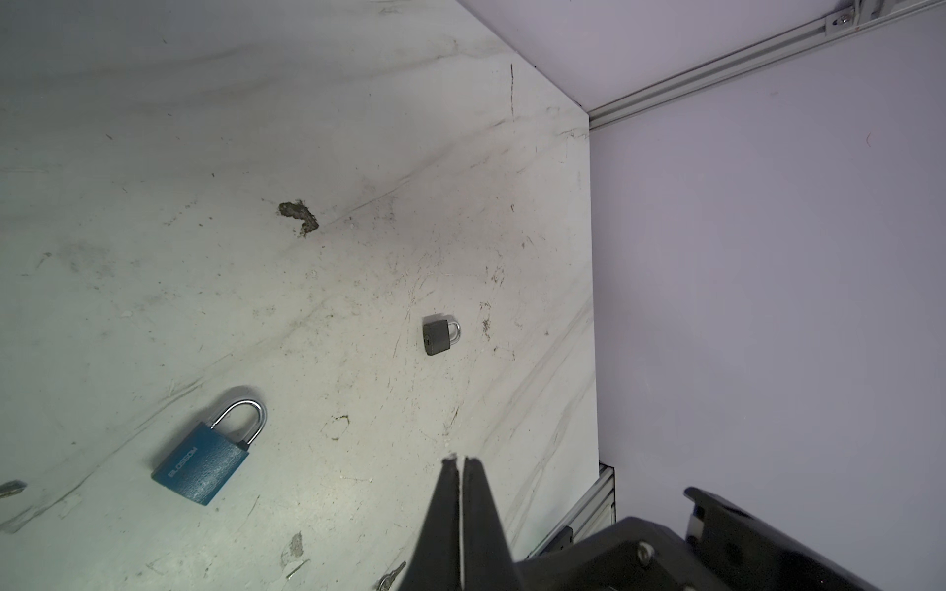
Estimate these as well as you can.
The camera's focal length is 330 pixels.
Q: In the photo, is the blue padlock at (205,460) right or left of the black padlock at (438,339)? Answer in JSON.
A: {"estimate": "left"}
Q: For reaching the black padlock at (438,339), does the blue padlock at (205,460) go up or down in the picture? Answer in JSON.
A: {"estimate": "up"}
Q: Does the blue padlock at (205,460) measure over 50 mm across? Answer in JSON.
A: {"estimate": false}
